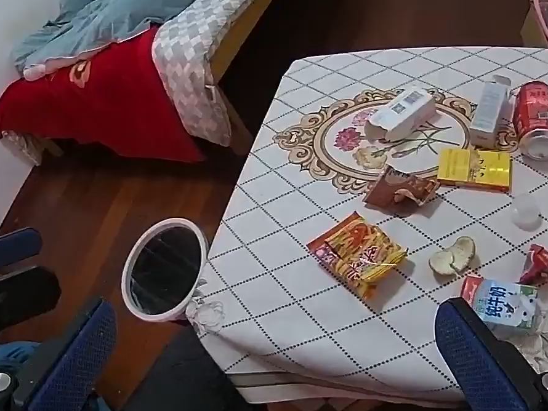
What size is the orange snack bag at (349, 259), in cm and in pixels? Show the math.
Actual size ≈ 8.1 cm
Edge pixels: (334, 277), (379, 227)
Apparent size = √((379 - 334)² + (277 - 227)²) = 67 px
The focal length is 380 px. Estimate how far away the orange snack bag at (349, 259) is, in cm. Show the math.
Distance = focal length × actual size / apparent size = 380 × 8.1 / 67 = 45.9 cm
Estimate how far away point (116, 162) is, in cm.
159.6
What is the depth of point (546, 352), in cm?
29.8
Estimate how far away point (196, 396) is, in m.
0.41
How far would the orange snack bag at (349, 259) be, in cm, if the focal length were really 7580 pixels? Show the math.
Distance = focal length × actual size / apparent size = 7580 × 8.1 / 67 = 916.4 cm
